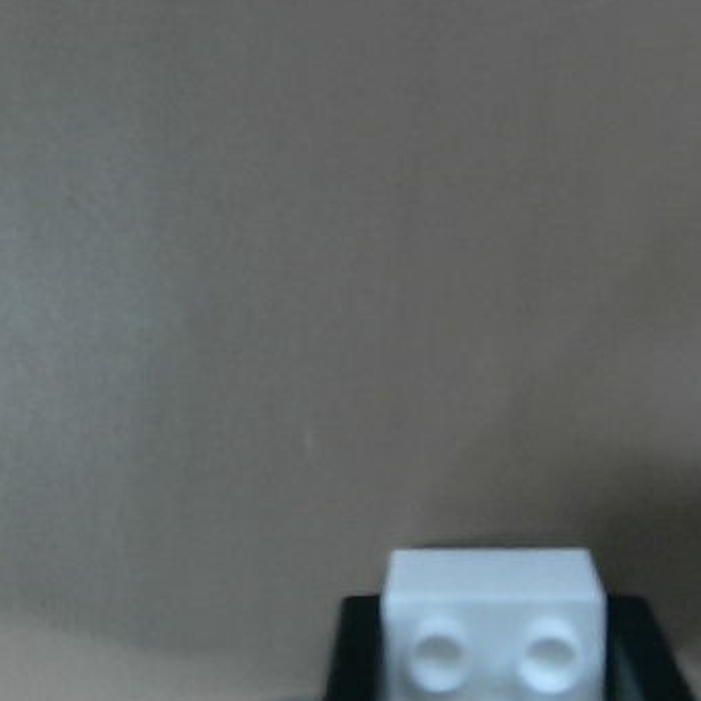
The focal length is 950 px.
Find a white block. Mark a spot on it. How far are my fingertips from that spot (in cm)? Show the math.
Where the fingertips would meet: pixel (502, 648), depth ≈ 16.0 cm
White block: pixel (494, 632), depth ≈ 13.8 cm
Ahead = object depth - fingertip depth = 13.8 - 16.0 = -2.2 cm
Right of the fingertips ≈ -0.3 cm
Down from the fingertips ≈ -1.0 cm
Straight-line distance = √(ahead² + right² + down²) = √((-2.2)² + (-0.3)² + (-1.0)²) = 2.4 cm
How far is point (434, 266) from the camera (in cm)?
15.5
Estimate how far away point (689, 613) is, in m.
0.159
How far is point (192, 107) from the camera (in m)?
0.154
